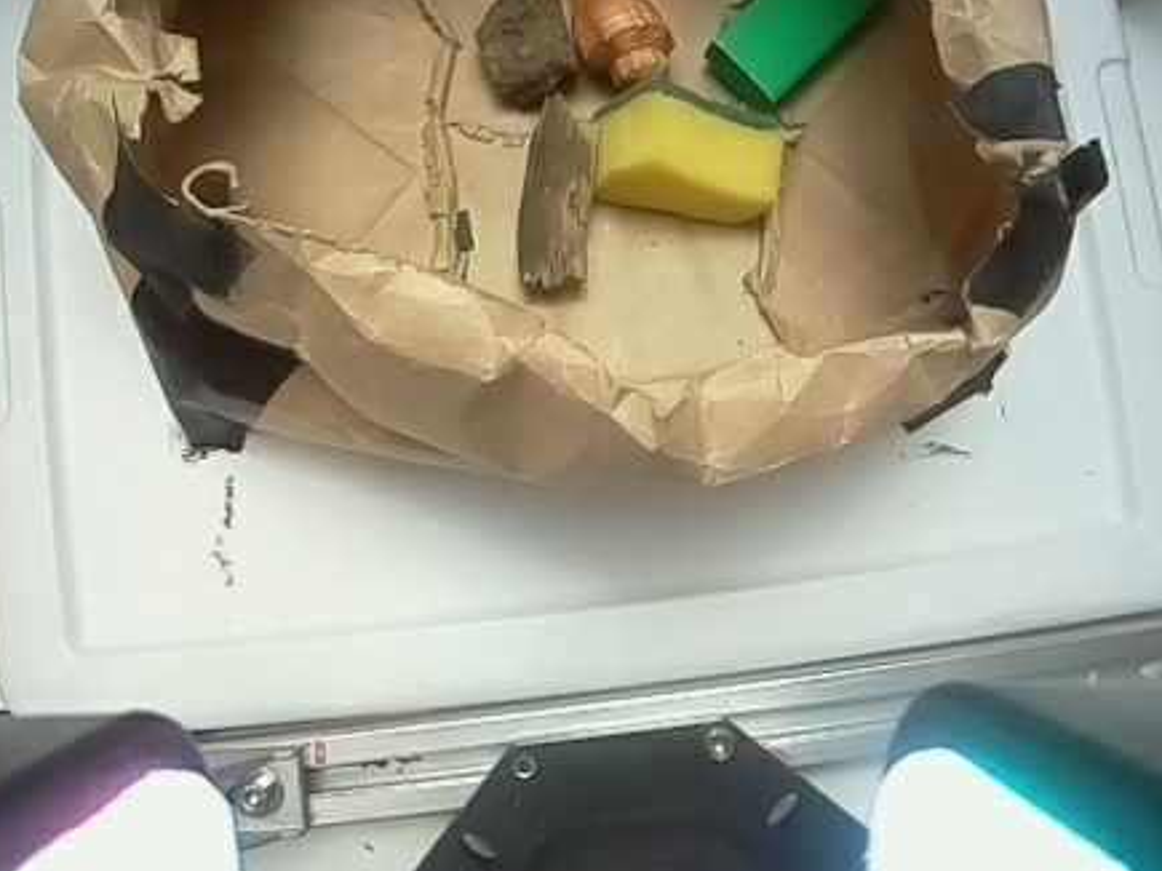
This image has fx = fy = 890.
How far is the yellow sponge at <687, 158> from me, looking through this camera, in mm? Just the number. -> 272
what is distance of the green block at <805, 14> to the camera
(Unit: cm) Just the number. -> 28.2
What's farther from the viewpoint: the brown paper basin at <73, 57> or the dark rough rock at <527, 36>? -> dark rough rock
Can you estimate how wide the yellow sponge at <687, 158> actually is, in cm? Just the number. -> 3.7
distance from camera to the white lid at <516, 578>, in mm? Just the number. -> 281
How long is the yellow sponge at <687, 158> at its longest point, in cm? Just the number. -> 6.0
